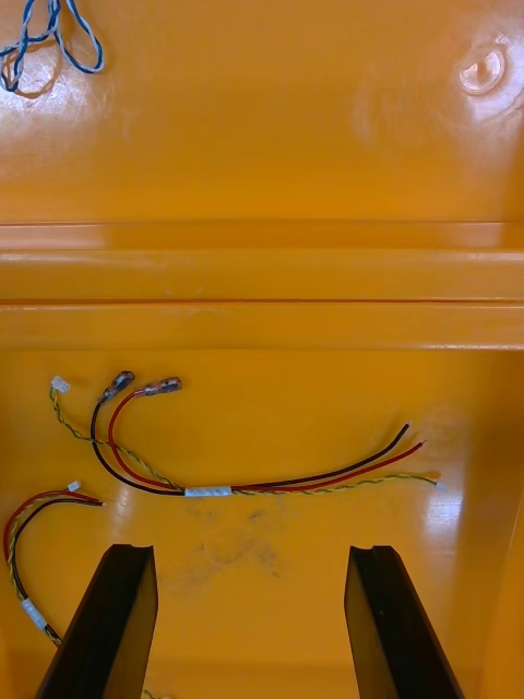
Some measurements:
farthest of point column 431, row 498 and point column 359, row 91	Point column 431, row 498
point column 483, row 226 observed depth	0.178 meters
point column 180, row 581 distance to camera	0.246 meters
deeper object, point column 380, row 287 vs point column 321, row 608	Point column 321, row 608
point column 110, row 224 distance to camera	0.184 meters
